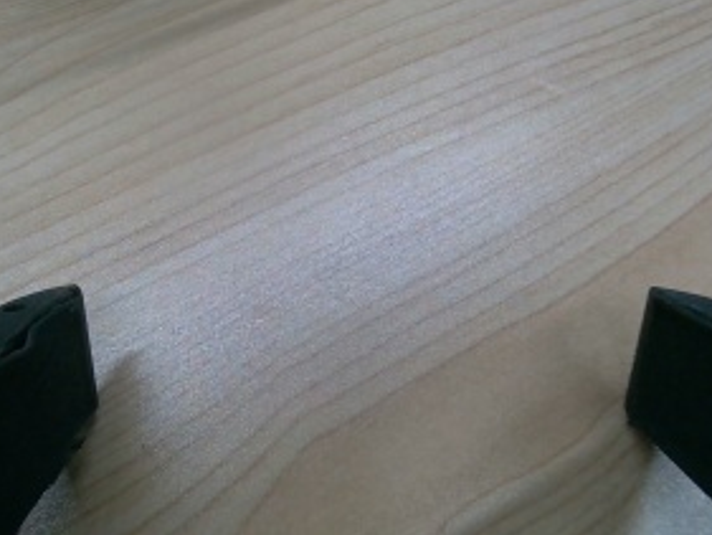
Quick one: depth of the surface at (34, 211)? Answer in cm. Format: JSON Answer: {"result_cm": 10.7}
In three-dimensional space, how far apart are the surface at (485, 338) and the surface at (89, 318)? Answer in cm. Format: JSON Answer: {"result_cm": 7.4}
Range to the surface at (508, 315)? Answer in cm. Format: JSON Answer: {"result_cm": 10.7}
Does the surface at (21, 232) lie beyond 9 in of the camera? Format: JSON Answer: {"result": false}
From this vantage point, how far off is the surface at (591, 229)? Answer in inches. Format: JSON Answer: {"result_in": 4.6}
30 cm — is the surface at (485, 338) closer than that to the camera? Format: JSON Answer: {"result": true}
